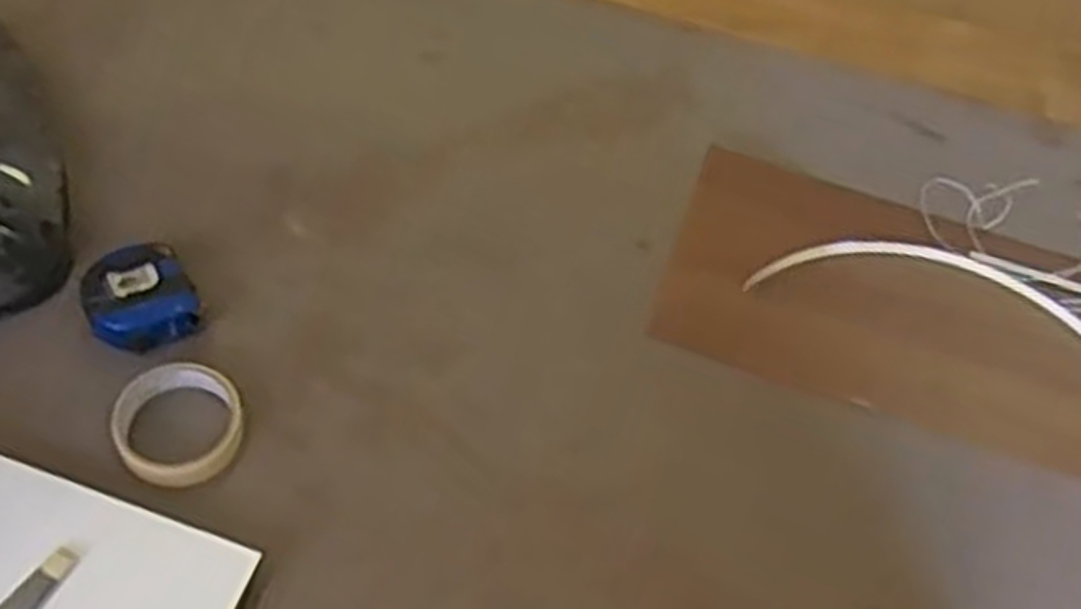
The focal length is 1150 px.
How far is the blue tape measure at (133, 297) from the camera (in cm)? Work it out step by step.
Edges: (87, 321), (191, 280)
True span: about 8.5 cm
Span in the image = sqrt((191 - 87)^2 + (321 - 280)^2) = 112 px
Depth = focal length * true span / span in the image = 1150 * 8.5 / 112 = 87.3 cm
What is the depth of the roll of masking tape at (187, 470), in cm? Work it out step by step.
Edges: (109, 424), (244, 424)
True span: about 9.8 cm
Span in the image = 244 - 109 = 135 px
Depth = focal length * true span / span in the image = 1150 * 9.8 / 135 = 83.5 cm
